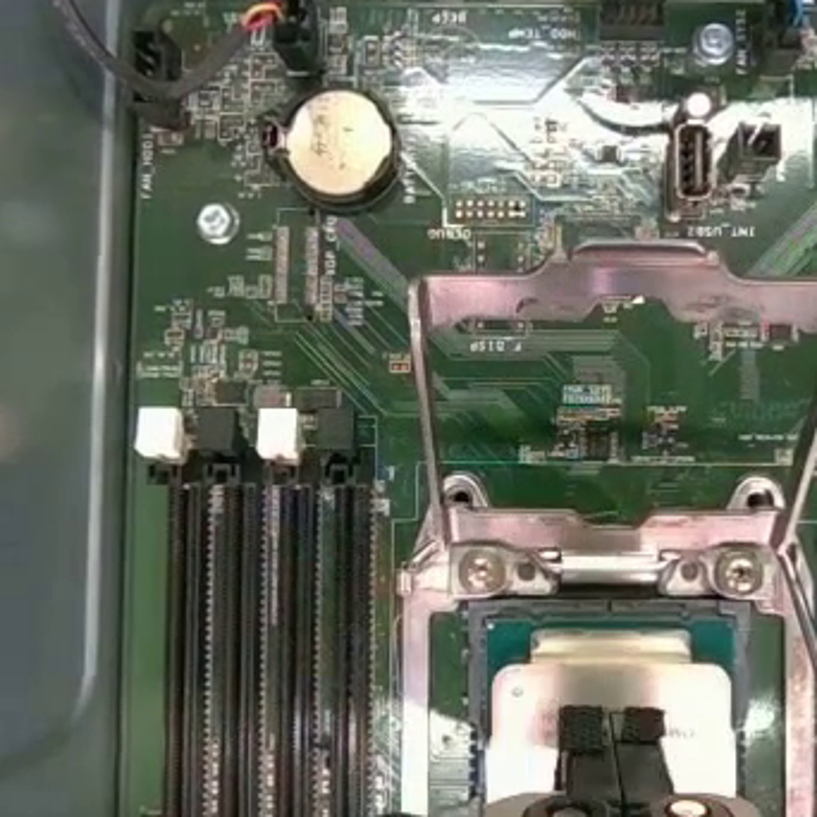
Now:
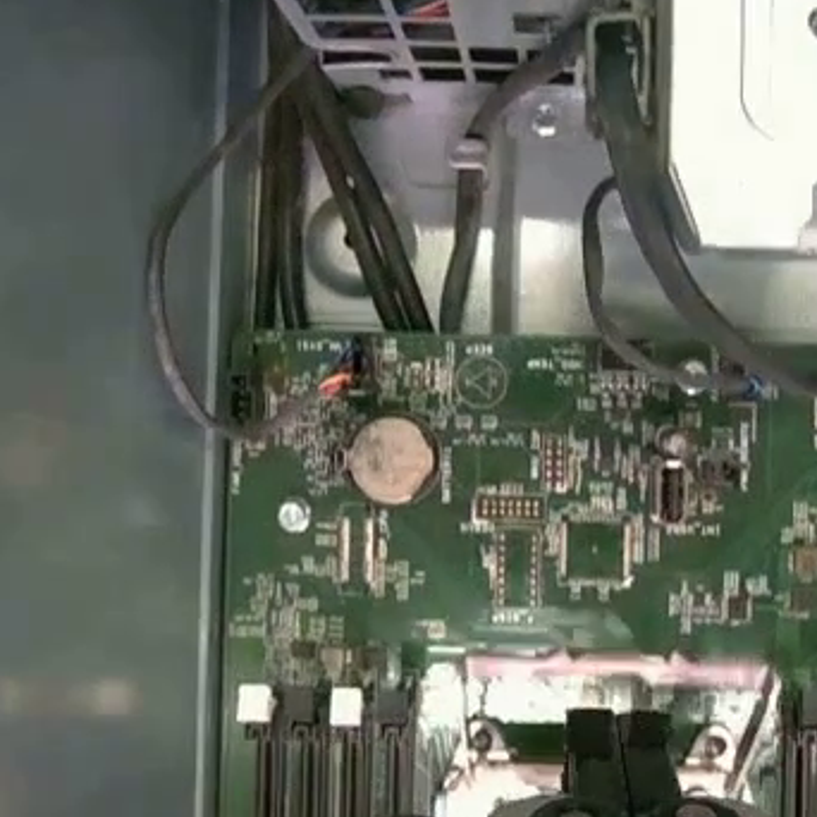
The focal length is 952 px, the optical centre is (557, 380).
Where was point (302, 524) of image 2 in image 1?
[228, 233]
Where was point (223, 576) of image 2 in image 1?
[129, 303]
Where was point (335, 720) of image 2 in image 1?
[265, 451]
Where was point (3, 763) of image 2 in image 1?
out of view
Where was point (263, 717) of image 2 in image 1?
[172, 454]
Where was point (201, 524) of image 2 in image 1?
[98, 223]
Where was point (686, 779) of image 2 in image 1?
[724, 536]
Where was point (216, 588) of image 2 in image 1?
[119, 314]
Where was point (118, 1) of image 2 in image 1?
out of view
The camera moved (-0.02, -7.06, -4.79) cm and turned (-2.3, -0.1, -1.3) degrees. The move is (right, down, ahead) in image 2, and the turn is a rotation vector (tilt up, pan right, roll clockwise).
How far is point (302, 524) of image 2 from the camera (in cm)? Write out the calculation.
Match in image 1: (228, 233)
Lens distortion: small
Corrected for the turn = (228, 233) rotated by (2.3, 0.1, 1.3) degrees = (231, 186)
Shift in y = 186 − 524 = -338 px
Pixels from centre = 186 − 380 = -194 px
Depth = (focal length × move down − pixels from centre × move ahead) ÷ shift = (952 × (-7.06) − (-194) × (-4.79)) ÷ (-338) = (-6721.12 − 929.26) ÷ (-338) = -7650.38 ÷ (-338) = 22.6 cm
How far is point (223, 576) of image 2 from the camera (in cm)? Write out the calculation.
Match in image 1: (129, 303)
Lens distortion: small
Corrected for the turn = (129, 303) rotated by (2.3, 0.1, 1.3) degrees = (131, 255)
Shift in y = 255 − 576 = -321 px
Pixels from centre = 255 − 380 = -125 px
Depth = (focal length × move down − pixels from centre × move ahead) ÷ shift = (952 × (-7.06) − (-125) × (-4.79)) ÷ (-321) = (-6721.12 − 598.75) ÷ (-321) = -7319.87 ÷ (-321) = 22.8 cm
